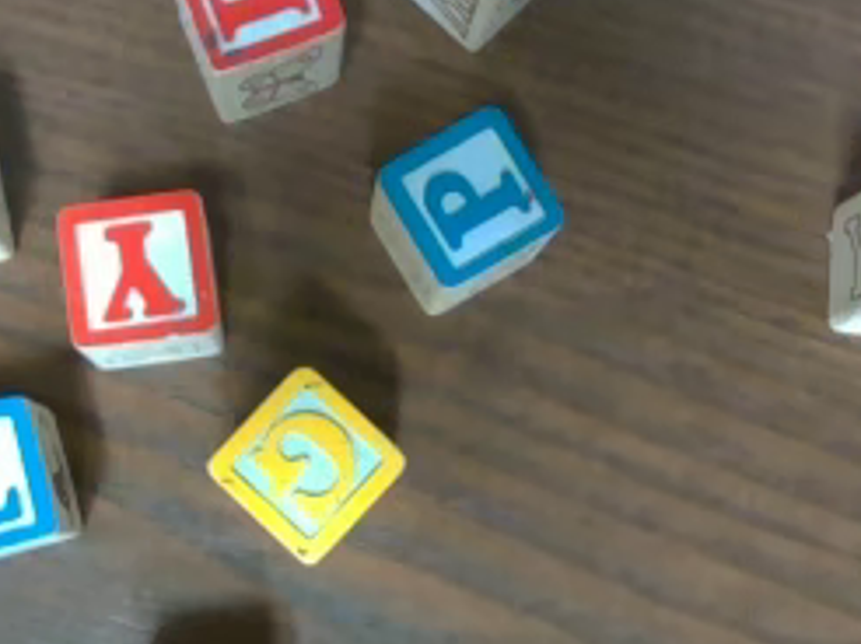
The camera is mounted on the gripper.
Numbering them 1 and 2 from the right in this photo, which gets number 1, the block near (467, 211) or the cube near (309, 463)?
the block

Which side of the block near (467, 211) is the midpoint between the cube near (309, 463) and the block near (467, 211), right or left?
left

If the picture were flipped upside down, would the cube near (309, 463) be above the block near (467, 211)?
yes

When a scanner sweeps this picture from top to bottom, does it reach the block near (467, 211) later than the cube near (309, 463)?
no

